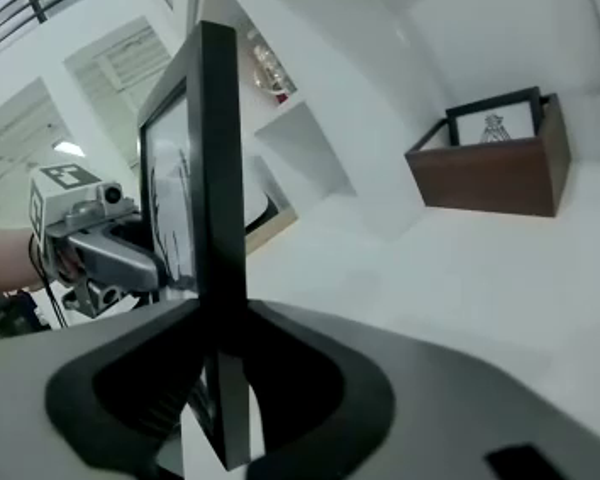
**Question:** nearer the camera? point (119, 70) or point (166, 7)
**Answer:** point (166, 7)

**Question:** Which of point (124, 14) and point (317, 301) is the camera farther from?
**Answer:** point (124, 14)

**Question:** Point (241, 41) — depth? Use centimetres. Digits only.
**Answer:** 46.3

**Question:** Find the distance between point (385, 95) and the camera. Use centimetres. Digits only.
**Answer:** 35.4

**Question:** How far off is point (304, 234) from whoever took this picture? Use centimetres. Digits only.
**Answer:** 57.1

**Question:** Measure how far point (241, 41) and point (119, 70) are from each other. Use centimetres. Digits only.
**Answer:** 270.6

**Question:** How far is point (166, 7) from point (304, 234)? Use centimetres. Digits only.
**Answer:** 60.4

